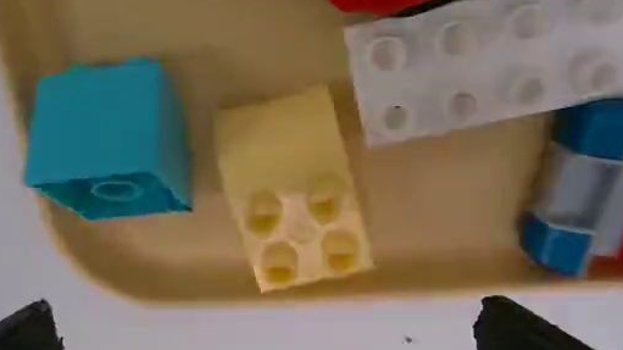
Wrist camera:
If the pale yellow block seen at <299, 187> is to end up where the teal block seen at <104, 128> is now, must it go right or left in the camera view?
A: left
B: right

A

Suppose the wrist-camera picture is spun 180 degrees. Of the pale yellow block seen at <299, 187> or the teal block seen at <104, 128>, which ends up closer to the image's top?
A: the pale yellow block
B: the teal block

A

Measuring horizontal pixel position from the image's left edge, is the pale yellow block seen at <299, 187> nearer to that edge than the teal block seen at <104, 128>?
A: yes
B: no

B

